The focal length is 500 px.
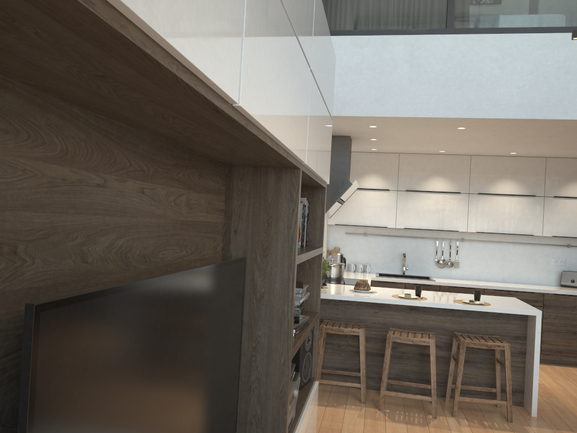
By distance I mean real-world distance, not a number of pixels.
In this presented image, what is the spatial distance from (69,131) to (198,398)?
874 millimetres

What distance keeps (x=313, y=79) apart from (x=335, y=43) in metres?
2.44

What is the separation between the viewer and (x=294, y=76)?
1692 mm

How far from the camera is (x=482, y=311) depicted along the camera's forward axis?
4311mm

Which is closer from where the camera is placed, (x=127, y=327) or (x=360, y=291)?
(x=127, y=327)

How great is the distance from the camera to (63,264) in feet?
3.40

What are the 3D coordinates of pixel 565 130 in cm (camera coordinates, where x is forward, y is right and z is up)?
(444, 246, 76)

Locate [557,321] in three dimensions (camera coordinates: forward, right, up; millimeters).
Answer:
(5673, 3054, -1187)

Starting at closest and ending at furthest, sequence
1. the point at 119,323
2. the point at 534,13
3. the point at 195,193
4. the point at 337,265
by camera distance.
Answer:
the point at 119,323
the point at 195,193
the point at 534,13
the point at 337,265

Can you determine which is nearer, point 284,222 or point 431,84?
point 284,222

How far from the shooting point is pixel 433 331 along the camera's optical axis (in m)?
4.38

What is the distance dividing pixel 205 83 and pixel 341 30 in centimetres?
378

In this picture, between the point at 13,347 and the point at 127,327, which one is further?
the point at 127,327

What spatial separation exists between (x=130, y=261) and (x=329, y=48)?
180cm

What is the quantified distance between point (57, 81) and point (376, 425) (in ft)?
11.4

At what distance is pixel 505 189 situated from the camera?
6.05 meters

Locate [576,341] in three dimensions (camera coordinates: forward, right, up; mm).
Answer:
(5632, 3248, -1407)

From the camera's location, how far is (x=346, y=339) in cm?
451

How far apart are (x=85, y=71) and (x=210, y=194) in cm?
113

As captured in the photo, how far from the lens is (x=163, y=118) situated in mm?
1140

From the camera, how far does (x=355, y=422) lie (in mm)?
3711

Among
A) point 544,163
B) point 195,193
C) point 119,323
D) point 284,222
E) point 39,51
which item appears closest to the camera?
point 39,51

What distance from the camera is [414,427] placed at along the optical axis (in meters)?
3.66
